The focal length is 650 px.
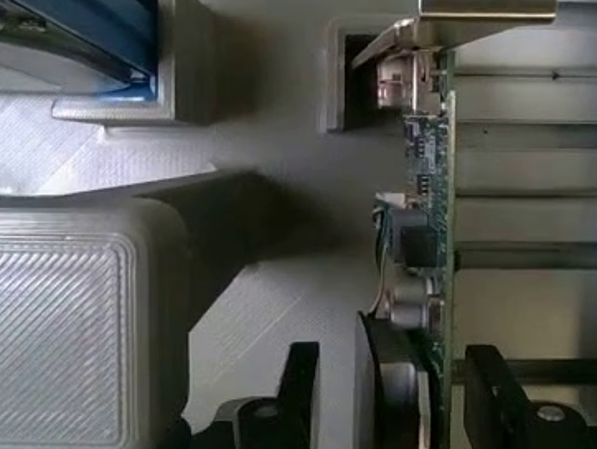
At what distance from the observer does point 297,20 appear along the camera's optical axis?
205 millimetres

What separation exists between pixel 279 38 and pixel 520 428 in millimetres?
143

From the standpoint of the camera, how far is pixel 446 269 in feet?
0.432

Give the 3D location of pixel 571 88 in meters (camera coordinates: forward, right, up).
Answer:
(0.205, 0.090, 0.045)

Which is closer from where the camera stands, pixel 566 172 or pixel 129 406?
pixel 129 406

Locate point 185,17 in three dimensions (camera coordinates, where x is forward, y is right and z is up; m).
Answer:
(0.175, -0.031, 0.056)

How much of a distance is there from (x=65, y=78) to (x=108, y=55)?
0.026 meters

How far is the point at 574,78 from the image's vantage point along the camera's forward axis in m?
0.205

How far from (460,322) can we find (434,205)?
0.299 feet

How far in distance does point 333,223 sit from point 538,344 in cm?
8.0

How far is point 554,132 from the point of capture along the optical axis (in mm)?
207

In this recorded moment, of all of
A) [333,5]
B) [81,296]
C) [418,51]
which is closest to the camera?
[81,296]

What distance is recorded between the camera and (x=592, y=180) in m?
0.208

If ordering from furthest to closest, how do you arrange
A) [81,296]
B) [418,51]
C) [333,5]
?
1. [333,5]
2. [418,51]
3. [81,296]

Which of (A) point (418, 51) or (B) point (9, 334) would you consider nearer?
(B) point (9, 334)

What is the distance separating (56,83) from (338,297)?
10.6 centimetres

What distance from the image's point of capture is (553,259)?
21.2 cm

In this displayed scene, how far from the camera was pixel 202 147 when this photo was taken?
21.0cm

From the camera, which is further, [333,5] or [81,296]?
[333,5]

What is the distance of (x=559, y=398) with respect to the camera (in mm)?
216

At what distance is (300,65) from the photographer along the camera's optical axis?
206mm

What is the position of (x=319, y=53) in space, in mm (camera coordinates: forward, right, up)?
(205, 7, 55)

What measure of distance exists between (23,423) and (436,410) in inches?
3.50
